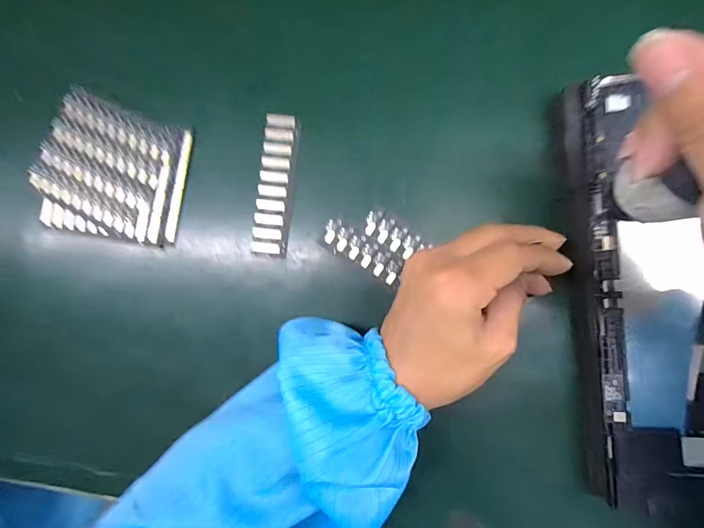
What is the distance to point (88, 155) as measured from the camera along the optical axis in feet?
1.021

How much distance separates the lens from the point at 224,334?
295 millimetres

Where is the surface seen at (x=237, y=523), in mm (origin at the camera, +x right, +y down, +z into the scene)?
(-59, 133, 207)

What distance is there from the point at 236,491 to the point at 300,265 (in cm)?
14.1

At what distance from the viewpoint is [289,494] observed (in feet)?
0.698

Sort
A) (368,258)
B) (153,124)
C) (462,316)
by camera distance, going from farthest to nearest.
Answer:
(153,124), (368,258), (462,316)

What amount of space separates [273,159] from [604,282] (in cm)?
22.6

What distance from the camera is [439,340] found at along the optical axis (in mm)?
189

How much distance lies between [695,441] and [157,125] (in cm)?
39.7

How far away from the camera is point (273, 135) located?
11.38 inches

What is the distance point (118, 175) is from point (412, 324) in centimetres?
25.2

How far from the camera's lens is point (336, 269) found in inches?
11.01

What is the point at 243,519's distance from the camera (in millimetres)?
208

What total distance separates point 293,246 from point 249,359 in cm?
8.9

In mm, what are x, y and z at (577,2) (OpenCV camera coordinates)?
(155, -179, 277)

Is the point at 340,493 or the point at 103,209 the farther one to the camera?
the point at 103,209

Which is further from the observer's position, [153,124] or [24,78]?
[24,78]

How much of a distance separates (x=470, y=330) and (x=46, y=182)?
0.332m

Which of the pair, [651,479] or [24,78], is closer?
[651,479]

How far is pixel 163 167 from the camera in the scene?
0.302 meters

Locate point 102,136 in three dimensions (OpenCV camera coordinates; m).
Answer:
(-0.193, -0.099, 0.311)

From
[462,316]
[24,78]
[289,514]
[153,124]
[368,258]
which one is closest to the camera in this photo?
[462,316]

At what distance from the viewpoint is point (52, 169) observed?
313 mm
